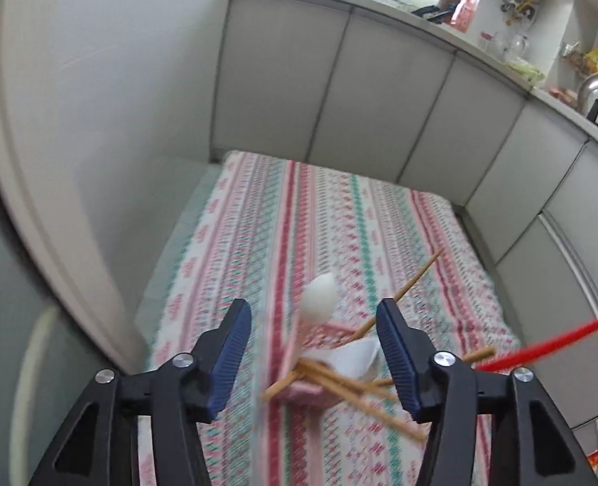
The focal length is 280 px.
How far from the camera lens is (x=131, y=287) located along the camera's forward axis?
0.597 metres

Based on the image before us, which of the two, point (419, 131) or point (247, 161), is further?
point (419, 131)

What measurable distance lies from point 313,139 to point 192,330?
90.0 cm

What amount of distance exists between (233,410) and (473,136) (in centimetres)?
123.8

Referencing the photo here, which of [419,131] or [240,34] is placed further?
[419,131]

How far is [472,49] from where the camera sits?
689 mm

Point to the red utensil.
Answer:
[572, 334]

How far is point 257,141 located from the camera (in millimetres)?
1062

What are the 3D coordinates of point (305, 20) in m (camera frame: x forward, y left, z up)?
(0.713, -0.010, 0.728)

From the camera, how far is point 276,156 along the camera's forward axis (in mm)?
1106

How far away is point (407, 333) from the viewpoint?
90 millimetres

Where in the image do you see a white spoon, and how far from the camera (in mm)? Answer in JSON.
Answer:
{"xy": [319, 298], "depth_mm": 258}

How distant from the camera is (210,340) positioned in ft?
0.292

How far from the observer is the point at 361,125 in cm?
98.6

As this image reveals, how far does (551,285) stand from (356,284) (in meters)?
0.774

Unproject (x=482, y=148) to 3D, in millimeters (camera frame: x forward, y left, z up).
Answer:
(992, -798, 411)

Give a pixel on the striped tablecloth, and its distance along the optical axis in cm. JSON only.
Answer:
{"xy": [278, 217], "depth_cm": 51.9}

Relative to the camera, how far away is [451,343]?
15.63 inches

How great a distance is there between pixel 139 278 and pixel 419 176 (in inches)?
44.52

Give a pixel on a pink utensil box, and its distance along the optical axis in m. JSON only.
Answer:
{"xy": [310, 393], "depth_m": 0.247}

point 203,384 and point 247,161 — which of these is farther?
point 247,161
